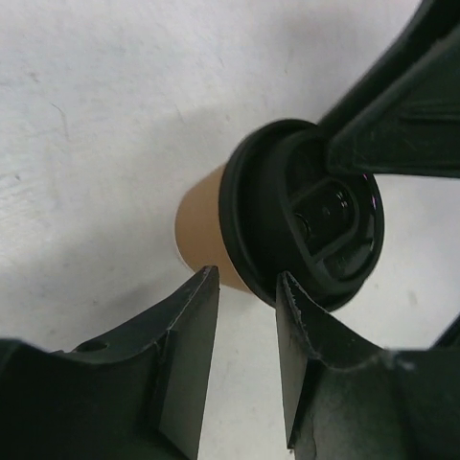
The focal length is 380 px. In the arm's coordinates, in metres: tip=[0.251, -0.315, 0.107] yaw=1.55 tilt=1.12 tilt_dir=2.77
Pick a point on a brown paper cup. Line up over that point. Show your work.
Brown paper cup: pixel (201, 248)
Where the gripper would land: (246, 277)
Gap right in the image ≈ 0.003 m
Gap up in the image ≈ 0.014 m
Image right, in the arm's axes = (cos(yaw), sin(yaw)) = (cos(1.55), sin(1.55)) = (0.021, 1.000)
Image up, in the arm's axes = (-sin(yaw), cos(yaw)) = (-1.000, 0.021)
Move = gap right × image right + gap up × image up = 0.003 × (0.021, 1.000) + 0.014 × (-1.000, 0.021) = (-0.014, 0.003) m
Goal = tip + move = (0.251, -0.315) + (-0.014, 0.003) = (0.237, -0.312) m
Distance to move = √((-0.014)² + 0.003²) = 0.014 m
Lined up to begin with (within 0.02 m)? 0.014 < 0.02, so yes
